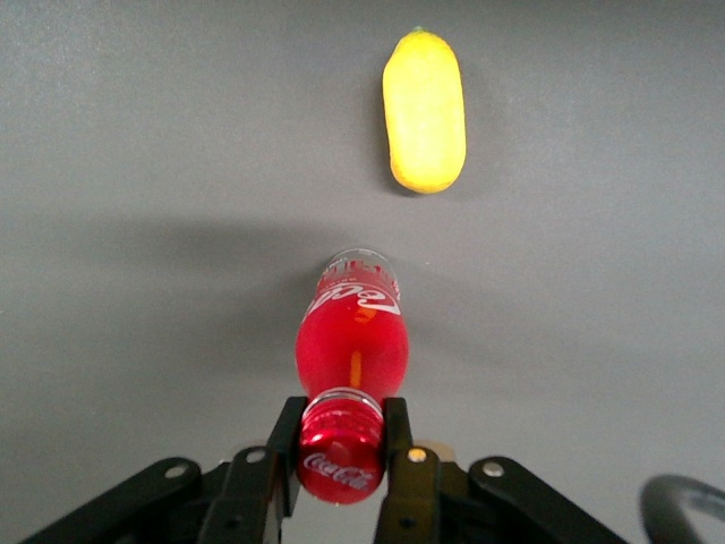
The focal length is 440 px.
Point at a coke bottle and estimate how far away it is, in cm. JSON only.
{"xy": [351, 351], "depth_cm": 16.6}
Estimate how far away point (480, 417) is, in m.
0.320
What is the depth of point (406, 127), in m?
0.222
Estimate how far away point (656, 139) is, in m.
0.273
